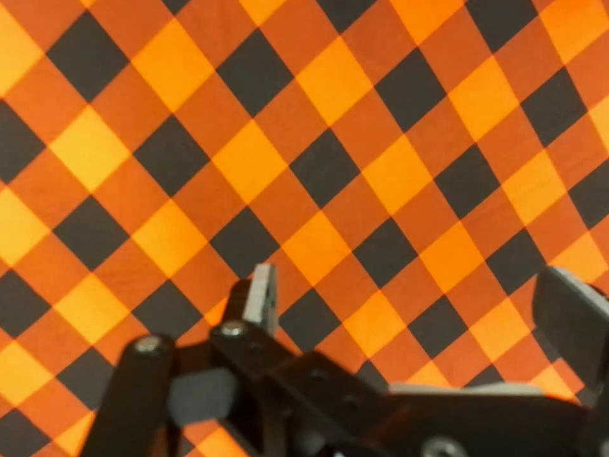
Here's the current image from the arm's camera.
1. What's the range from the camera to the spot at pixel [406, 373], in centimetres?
38.4cm
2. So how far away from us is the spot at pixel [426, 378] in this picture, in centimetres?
38.7cm
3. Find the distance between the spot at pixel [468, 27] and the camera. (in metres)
0.314m
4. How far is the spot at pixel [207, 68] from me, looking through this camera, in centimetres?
31.0cm
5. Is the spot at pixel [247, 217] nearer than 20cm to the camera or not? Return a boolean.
False
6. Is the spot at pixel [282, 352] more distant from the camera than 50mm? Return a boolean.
True
